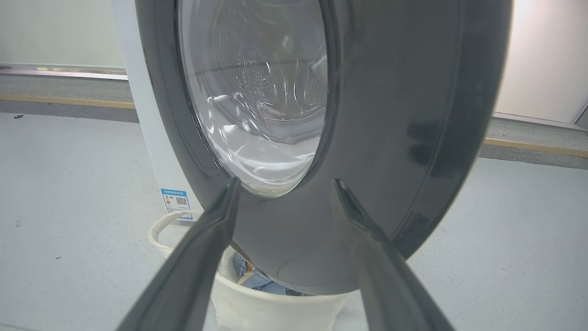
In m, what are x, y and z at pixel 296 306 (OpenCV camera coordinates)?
(0.007, 0.213, 0.331)

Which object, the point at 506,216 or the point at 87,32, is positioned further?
the point at 87,32

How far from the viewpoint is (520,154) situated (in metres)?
1.179

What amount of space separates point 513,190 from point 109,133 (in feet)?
6.390

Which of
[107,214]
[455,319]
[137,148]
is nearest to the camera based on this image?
[455,319]

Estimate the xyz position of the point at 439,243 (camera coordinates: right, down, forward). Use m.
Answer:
(0.469, 0.263, 0.710)

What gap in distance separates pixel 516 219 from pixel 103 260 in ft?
4.478

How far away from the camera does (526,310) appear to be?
21.45 inches

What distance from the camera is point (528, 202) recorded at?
36.21 inches

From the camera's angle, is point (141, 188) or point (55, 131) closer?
point (141, 188)

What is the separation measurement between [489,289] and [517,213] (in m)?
0.464

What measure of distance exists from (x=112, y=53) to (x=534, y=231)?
83.53 inches

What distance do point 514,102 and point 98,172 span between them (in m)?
2.175

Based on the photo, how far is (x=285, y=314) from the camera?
34.9 centimetres

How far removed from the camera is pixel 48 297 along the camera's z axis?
0.486m

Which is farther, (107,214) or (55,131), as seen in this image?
(55,131)

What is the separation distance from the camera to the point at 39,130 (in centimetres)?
111.1

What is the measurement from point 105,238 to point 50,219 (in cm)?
22.0

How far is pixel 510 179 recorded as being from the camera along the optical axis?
1054mm

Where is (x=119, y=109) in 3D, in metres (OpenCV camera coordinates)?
(-0.990, -0.294, 1.295)

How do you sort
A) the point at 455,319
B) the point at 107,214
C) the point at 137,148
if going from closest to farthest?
the point at 455,319 < the point at 107,214 < the point at 137,148

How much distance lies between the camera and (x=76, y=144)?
103.3 cm

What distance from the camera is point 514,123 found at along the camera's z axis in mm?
1324
